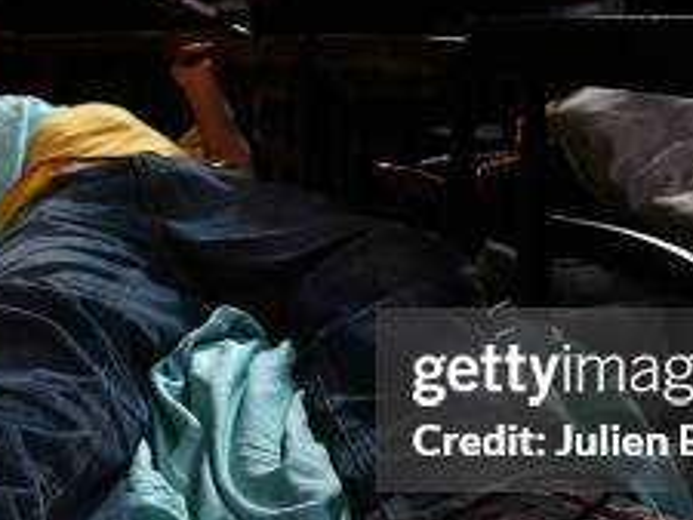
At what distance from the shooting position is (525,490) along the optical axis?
1304 mm

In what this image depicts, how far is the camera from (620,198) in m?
2.50

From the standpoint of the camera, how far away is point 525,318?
185 centimetres

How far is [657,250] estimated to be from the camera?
176 centimetres

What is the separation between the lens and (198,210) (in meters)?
2.20

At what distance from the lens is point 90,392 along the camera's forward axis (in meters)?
1.55

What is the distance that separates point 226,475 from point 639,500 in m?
0.50

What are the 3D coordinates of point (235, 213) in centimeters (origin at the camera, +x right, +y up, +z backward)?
(-20, 8, -217)

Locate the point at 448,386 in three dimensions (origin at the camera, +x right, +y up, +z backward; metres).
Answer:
(0.13, -0.16, -1.58)

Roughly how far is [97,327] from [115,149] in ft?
2.67

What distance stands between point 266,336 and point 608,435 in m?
0.64

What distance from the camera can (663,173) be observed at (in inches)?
94.9

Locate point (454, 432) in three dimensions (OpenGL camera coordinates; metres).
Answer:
(0.13, -0.21, -1.47)

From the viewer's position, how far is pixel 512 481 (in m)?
1.33

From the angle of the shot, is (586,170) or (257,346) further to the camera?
(586,170)

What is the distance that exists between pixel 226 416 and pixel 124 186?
745 mm

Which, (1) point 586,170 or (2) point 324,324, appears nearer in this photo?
(2) point 324,324

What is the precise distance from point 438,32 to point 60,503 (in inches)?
108

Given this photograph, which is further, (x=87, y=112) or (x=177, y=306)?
(x=87, y=112)

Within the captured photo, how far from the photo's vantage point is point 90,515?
4.51 ft

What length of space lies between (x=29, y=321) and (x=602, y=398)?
79 cm
